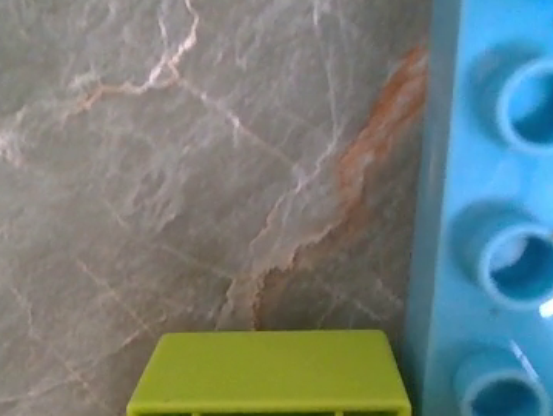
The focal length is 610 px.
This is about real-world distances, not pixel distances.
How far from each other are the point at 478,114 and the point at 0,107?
65 mm

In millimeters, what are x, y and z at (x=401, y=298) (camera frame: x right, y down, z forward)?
(18, 13, 88)

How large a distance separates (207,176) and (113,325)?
2.8cm

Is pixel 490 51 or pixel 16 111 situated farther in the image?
pixel 16 111

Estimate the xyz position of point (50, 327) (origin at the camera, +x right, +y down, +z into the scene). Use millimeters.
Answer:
(-35, 19, 94)

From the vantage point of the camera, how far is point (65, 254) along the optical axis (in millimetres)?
91

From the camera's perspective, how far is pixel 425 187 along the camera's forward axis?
0.076 metres

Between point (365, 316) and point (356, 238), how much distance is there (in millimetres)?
12

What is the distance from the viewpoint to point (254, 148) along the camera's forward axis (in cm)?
8.5

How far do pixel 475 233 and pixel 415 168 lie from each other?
0.067ft

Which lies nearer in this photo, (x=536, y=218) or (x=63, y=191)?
(x=536, y=218)

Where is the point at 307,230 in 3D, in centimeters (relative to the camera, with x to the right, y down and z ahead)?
(0.4, 0.3, 8.7)

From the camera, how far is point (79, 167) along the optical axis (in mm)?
88

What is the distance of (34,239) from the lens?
9.1 cm

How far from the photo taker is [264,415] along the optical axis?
78mm

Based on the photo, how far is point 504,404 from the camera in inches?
2.68

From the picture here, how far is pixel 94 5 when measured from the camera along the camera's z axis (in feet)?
0.272

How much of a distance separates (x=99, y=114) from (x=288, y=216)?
1.20 inches

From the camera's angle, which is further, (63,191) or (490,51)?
(63,191)

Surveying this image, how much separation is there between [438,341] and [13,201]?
64 millimetres

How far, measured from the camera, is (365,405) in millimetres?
68
